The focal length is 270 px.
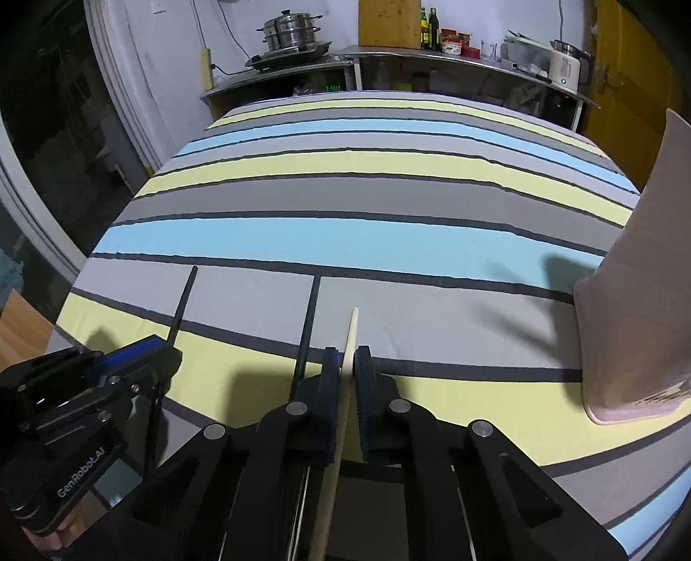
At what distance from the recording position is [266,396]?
0.401 feet

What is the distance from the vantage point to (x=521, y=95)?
85.4 centimetres

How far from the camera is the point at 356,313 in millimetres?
142

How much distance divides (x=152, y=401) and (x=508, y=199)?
0.299 metres

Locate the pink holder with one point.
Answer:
(639, 302)

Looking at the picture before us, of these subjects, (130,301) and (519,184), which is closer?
(130,301)

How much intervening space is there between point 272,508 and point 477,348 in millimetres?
117

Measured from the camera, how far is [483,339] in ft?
0.404

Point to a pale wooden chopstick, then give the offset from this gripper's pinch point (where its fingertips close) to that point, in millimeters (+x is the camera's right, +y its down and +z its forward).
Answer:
(350, 341), offset (2, -11, 1)

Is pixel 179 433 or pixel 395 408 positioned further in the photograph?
pixel 179 433

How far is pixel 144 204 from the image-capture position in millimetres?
257

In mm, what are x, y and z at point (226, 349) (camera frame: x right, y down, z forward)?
(-67, 34, 139)

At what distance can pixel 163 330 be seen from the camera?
15.1cm

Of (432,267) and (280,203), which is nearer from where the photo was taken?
(432,267)

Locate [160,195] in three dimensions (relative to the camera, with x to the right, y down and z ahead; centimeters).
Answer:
(-23.2, -12.0, 26.1)

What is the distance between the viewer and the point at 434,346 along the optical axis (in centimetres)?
12.6

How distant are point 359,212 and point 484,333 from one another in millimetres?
117

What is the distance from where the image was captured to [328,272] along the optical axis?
159mm

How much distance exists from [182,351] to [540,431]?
20.7cm
